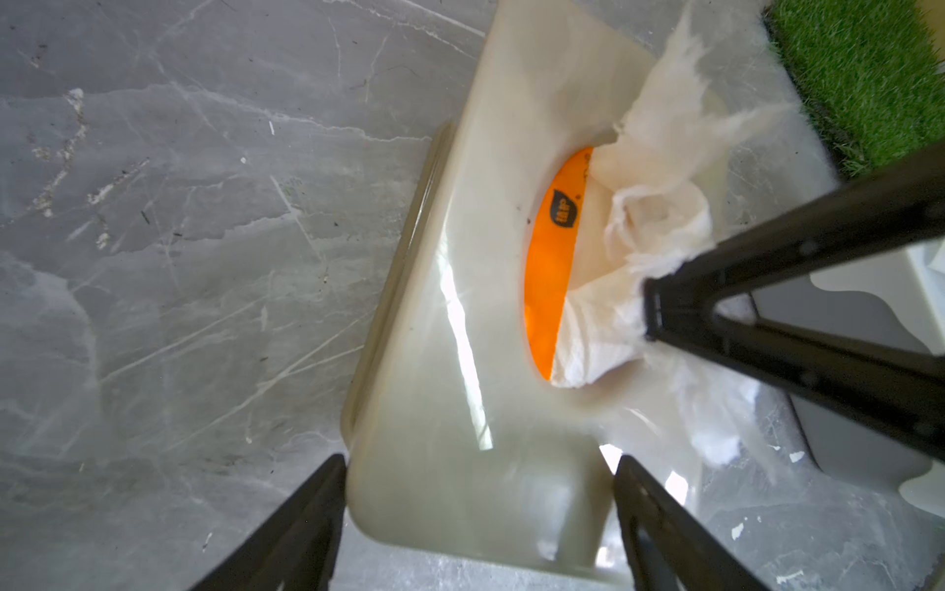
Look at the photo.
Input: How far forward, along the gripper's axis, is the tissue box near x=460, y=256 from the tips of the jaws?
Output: roughly 23 mm
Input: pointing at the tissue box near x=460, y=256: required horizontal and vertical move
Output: left 4 mm, then up 54 mm
